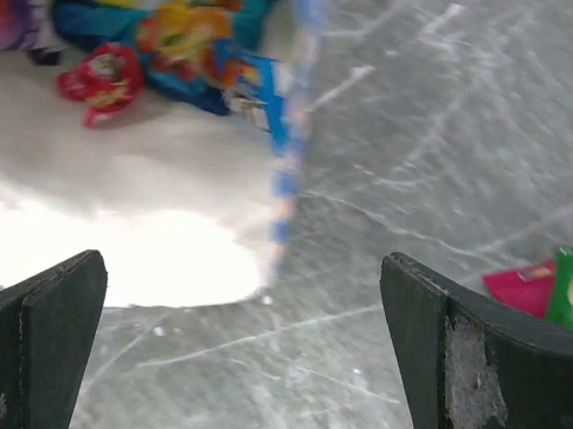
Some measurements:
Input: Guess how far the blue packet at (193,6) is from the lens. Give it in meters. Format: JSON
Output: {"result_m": 0.364}
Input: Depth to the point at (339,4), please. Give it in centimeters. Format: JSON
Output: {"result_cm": 44.5}
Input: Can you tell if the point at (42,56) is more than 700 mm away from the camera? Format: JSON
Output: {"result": false}
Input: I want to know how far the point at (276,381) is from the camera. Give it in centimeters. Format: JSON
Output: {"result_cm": 39.6}
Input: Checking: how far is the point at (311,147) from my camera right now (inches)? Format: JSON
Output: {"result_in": 16.7}
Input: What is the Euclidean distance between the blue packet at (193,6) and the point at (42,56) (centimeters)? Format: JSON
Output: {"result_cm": 13.4}
